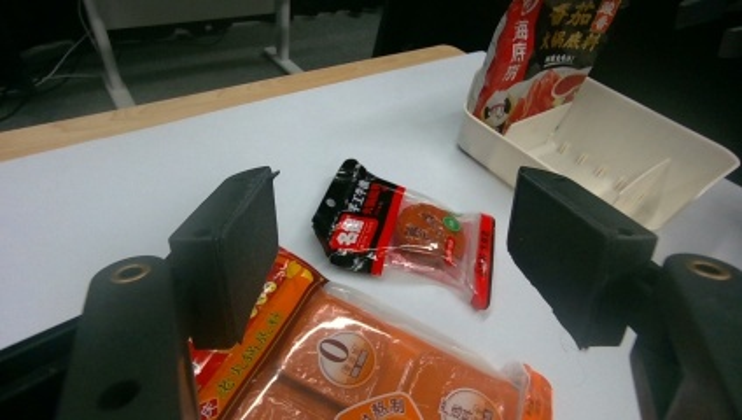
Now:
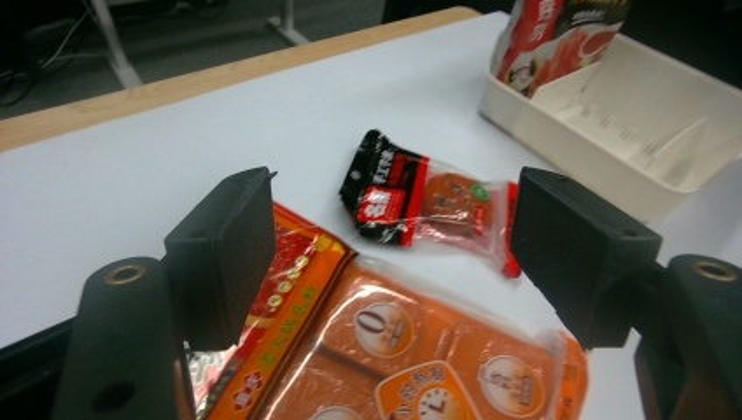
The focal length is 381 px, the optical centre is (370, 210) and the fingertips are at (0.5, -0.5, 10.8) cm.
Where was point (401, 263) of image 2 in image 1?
[370, 292]
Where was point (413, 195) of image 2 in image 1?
[386, 224]
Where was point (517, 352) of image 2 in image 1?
[480, 385]
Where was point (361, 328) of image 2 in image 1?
[323, 356]
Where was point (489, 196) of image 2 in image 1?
[461, 228]
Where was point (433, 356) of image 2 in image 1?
[394, 387]
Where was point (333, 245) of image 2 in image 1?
[302, 272]
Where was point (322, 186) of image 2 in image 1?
[297, 213]
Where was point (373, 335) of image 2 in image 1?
[335, 364]
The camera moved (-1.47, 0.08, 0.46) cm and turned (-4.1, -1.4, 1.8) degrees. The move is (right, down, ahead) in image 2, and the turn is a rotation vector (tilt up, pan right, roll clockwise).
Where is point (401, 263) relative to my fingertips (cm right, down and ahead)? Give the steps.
Match in image 1: (370, 292)
Lens distortion: small
Corrected for the turn = (370, 292) rotated by (4.1, 1.4, -1.8) degrees = (381, 264)
Parallax in x = 381 - 401 = -20 px
Pixels from centre = 381 - 370 = 11 px
Depth = (focal length * move right - pixels from centre * move ahead) / parallax = (381 * (-1.47) - 11 * 0.46) / (-20) = (-560.07 - 5.06) / (-20) = -565.13 / (-20) = 28.3 cm
Right of the camera = (x - centre x) * depth / focal length = (401 - 370) * 28.3 / 381 = 2.3 cm
Down from the camera = (y - centre y) * depth / focal length = (263 - 210) * 28.3 / 381 = 3.9 cm
Offset = (right, down, depth) - fingertips = (2.3, 3.9, 28.3) - (0.5, -0.5, 10.8) = (1.8, 4.4, 17.5) cm
Between the fingers? no
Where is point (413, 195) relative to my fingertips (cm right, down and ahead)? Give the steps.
Match in image 1: (386, 224)
Lens distortion: small
Corrected for the turn = (386, 224) rotated by (4.1, 1.4, -1.8) degrees = (395, 196)
Parallax in x = 395 - 413 = -18 px
Pixels from centre = 395 - 370 = 25 px
Depth = (focal length * move right - pixels from centre * move ahead) / parallax = (381 * (-1.47) - 25 * 0.46) / (-18) = (-560.07 - 11.5) / (-18) = -571.57 / (-18) = 31.8 cm
Right of the camera = (x - centre x) * depth / focal length = (413 - 370) * 31.8 / 381 = 3.6 cm
Down from the camera = (y - centre y) * depth / focal length = (195 - 210) * 31.8 / 381 = -1.3 cm
Offset = (right, down, depth) - fingertips = (3.6, -1.3, 31.8) - (0.5, -0.5, 10.8) = (3.1, -0.8, 21.0) cm
Between the fingers? no
